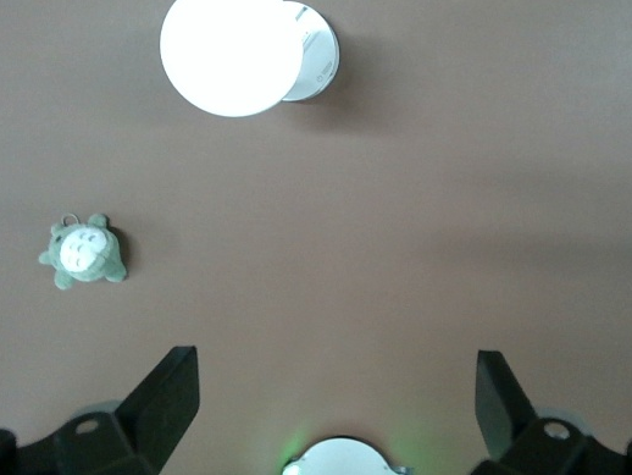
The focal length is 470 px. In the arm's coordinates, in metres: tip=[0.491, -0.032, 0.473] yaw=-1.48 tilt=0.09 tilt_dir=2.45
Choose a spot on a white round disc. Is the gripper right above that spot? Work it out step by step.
White round disc: pixel (232, 49)
Where the gripper would land: (382, 190)
Gap right in the picture: about -0.116 m
Gap up in the picture: about 0.151 m
Picture right, in the arm's axes = (cos(yaw), sin(yaw)) = (cos(-1.48), sin(-1.48)) = (0.091, -0.996)
Picture up, in the arm's axes = (-sin(yaw), cos(yaw)) = (0.996, 0.091)
Move = gap right * picture right + gap up * picture up = -0.116 * (0.091, -0.996) + 0.151 * (0.996, 0.091) = (0.140, 0.129) m
Target = tip + move = (0.491, -0.032) + (0.140, 0.129) = (0.631, 0.097) m
Distance to move = sqrt(0.140^2 + 0.129^2) = 0.190 m
Lined up (within 0.02 m)? 0.190 >= 0.02, so no
